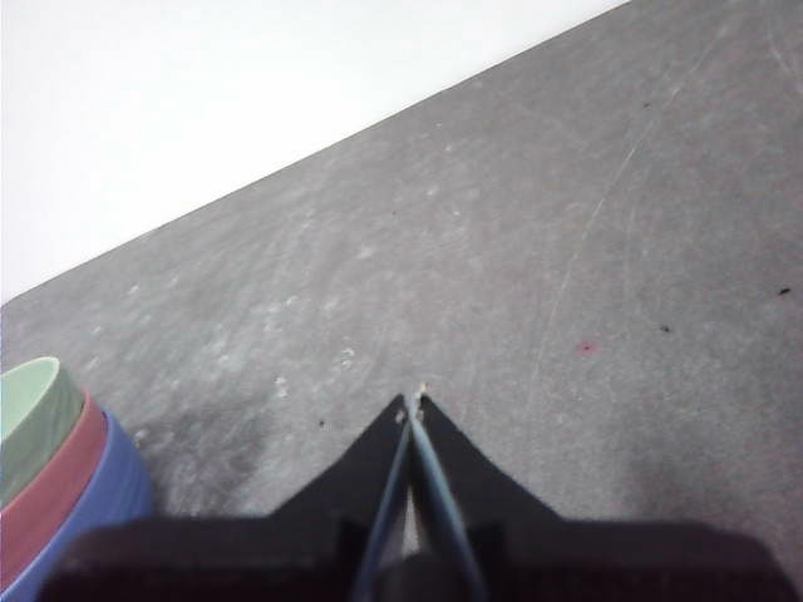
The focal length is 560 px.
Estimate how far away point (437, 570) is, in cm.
8.0
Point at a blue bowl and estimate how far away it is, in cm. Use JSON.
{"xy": [116, 496], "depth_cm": 27.7}
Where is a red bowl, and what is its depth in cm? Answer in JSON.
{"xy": [31, 517], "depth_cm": 23.6}
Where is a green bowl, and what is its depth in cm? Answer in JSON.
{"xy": [40, 398], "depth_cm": 26.1}
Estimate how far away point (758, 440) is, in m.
0.213
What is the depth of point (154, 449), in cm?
40.1
